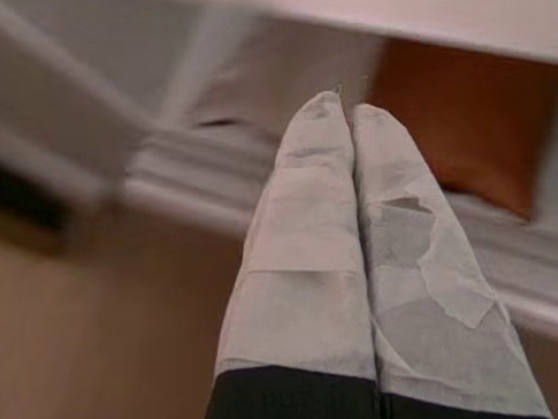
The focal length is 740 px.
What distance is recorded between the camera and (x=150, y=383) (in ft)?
3.502

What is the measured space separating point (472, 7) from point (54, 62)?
60.2 cm

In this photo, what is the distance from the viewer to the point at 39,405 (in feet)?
3.660

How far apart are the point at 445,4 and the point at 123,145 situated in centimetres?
67.7

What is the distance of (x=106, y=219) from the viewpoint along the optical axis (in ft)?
3.825

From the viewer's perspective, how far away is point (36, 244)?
1128mm

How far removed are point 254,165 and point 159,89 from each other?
0.187 meters

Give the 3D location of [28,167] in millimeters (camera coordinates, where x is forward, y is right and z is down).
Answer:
(1040, -353, -60)

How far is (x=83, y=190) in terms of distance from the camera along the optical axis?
43.19 inches

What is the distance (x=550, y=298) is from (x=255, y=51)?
17.78 inches

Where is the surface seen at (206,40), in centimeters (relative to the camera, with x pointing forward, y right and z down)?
(108.9, -10.7, -25.2)

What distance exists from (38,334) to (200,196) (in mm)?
350

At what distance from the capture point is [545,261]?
864 mm

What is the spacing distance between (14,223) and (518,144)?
2.323ft

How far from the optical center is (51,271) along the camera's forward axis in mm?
1173

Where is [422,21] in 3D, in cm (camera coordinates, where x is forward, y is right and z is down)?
(47.9, 9.5, -12.4)

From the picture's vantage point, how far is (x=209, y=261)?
3.571 ft

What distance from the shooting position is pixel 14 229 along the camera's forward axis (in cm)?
108.0
